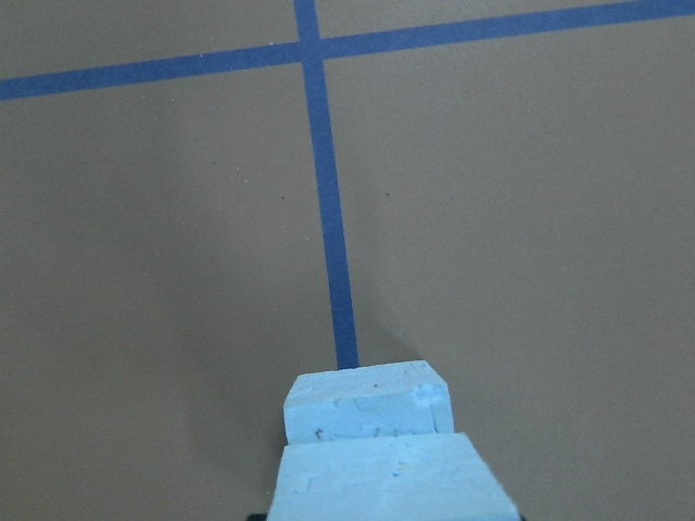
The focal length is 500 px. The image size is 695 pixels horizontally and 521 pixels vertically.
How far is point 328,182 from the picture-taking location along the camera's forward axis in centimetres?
23.2

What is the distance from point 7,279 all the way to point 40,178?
49 mm

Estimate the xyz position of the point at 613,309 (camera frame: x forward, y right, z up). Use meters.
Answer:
(0.230, 0.121, -0.022)

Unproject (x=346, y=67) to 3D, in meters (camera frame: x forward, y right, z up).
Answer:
(0.233, 0.000, 0.090)

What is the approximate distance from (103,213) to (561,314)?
215 mm

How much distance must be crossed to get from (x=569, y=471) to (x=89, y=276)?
23.6cm

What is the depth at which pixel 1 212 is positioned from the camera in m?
0.23

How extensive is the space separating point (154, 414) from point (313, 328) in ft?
0.27

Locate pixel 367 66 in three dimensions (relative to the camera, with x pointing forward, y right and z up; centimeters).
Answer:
(23.3, 0.9, 9.1)

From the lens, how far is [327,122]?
23.3cm

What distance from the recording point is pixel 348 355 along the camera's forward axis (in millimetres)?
230

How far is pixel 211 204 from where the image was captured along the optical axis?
23.2 centimetres

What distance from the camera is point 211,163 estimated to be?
0.23 m

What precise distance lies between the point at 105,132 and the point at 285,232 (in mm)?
95

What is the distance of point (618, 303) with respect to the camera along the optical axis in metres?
0.23

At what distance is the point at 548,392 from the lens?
22.9 centimetres

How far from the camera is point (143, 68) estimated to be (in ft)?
0.76

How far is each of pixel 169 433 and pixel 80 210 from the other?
0.362ft
